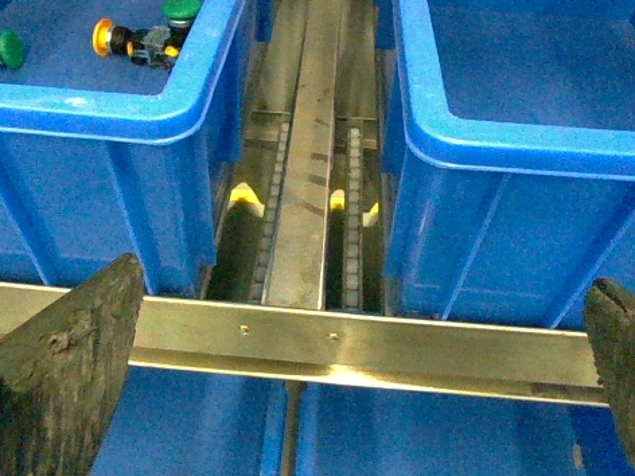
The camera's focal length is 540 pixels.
finger-to-rail seen at (319, 167) gap: 31 cm
